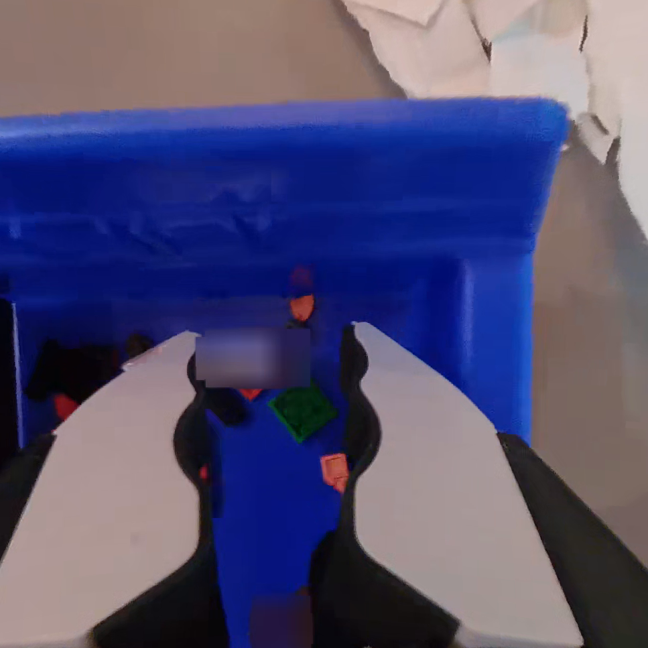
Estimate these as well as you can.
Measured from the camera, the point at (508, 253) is 120 millimetres away.
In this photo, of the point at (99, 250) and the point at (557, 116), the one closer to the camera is the point at (557, 116).
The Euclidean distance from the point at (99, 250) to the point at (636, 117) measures 158 millimetres.
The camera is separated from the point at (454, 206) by 101 millimetres.
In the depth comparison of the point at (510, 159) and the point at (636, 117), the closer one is the point at (510, 159).
